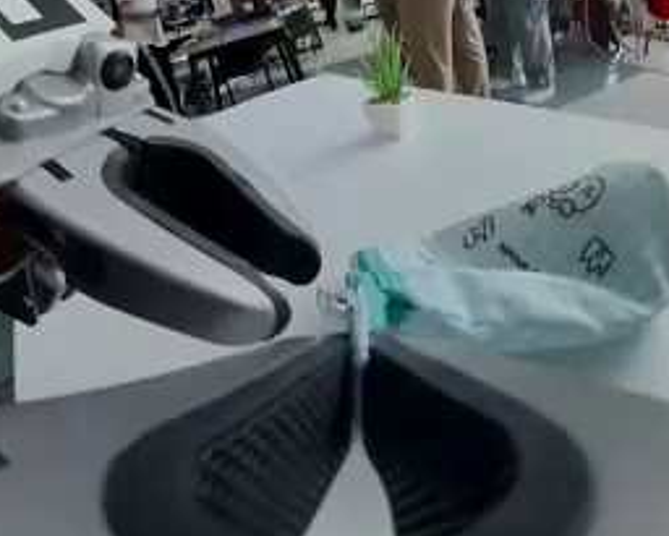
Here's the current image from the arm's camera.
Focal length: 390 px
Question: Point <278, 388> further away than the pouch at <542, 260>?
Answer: no

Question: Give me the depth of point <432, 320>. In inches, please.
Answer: ~7.2 inches

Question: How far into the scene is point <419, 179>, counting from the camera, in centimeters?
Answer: ~36.9 centimeters

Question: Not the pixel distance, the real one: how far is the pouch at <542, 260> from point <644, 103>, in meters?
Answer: ~2.458 meters

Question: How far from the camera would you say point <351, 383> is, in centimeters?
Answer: ~11.4 centimeters

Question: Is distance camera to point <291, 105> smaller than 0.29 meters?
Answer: no

